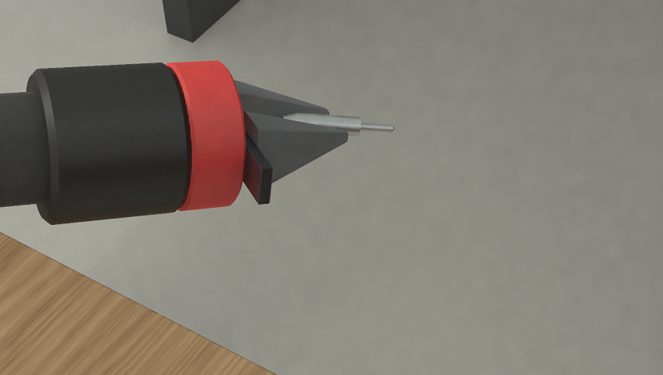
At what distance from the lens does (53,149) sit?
1.657ft

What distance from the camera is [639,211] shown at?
2284 millimetres

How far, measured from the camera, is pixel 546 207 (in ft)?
7.538

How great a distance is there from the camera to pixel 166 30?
2.710m

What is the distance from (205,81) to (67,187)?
8.2cm

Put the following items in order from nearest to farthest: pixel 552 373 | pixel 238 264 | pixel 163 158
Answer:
pixel 163 158 → pixel 552 373 → pixel 238 264

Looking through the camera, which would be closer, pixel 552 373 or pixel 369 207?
pixel 552 373

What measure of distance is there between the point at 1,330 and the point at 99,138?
18.19 inches

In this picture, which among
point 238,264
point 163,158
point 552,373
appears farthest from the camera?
point 238,264

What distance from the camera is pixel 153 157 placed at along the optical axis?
522mm

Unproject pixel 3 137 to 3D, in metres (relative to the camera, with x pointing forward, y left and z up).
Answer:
(0.506, 0.144, 0.022)

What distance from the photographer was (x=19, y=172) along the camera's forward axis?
511mm

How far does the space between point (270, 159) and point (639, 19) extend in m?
2.320

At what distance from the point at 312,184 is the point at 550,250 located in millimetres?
497

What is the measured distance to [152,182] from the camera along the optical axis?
20.74 inches

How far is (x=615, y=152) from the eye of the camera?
2.402 meters

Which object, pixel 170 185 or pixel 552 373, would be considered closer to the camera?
pixel 170 185

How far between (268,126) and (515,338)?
1.596 meters

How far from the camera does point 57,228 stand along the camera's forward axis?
7.511ft

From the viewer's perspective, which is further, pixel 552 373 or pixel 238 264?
pixel 238 264

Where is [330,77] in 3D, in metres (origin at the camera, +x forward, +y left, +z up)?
(2.594, 0.003, 0.247)

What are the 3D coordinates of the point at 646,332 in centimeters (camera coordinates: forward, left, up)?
(207.6, -56.8, -26.1)

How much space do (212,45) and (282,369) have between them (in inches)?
36.96
